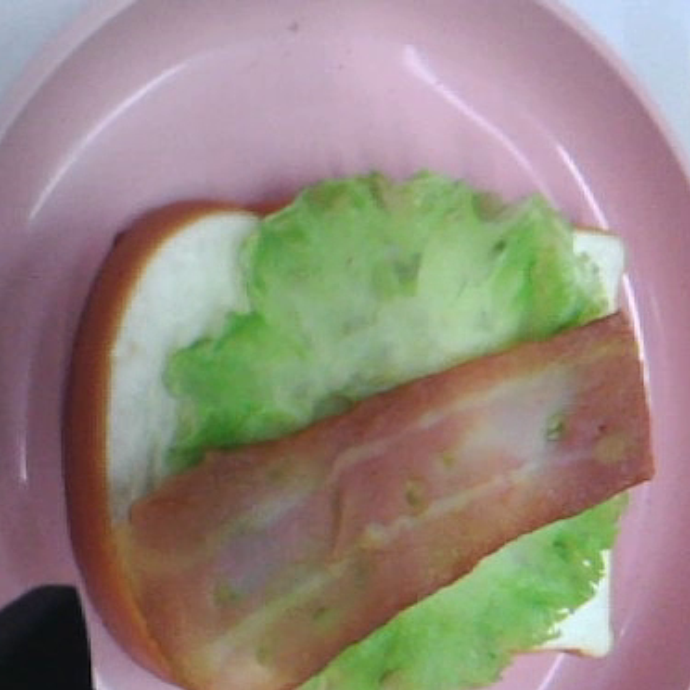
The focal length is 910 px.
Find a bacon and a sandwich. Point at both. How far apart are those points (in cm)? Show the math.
Bacon: at (271, 555), depth ≈ 16.8 cm
Sandwich: at (358, 449), depth ≈ 18.0 cm
Difference across the image ≈ 2.4 cm
Depth difference = 18.0 − 16.8 = 1.2 cm
Straight-line distance = √(difference across the image² + depth difference²) = √(2.4² + 1.2²) = 2.7 cm
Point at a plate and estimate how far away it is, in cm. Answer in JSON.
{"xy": [230, 101], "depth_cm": 18.8}
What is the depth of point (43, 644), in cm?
10.5
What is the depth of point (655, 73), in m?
0.279
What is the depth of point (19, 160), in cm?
15.5
